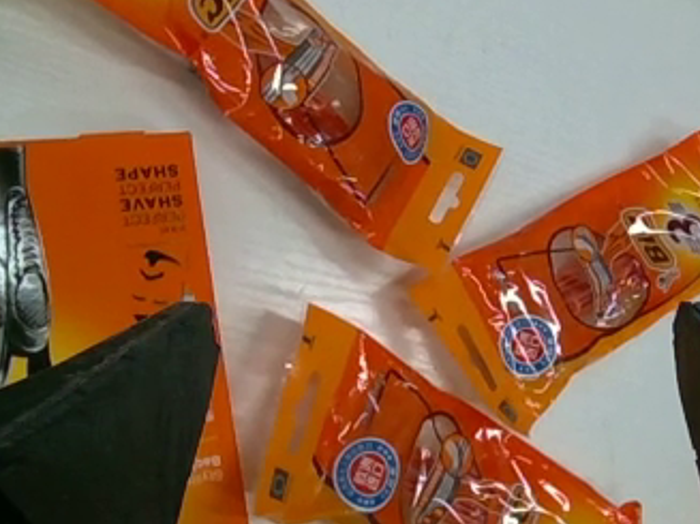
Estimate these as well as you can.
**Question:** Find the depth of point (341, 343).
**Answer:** 30.3 cm

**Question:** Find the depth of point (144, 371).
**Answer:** 12.6 cm

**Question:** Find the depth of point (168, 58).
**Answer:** 30.9 cm

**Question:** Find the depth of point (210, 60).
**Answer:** 29.1 cm

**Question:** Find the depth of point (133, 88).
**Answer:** 30.4 cm

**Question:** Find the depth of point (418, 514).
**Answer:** 31.4 cm

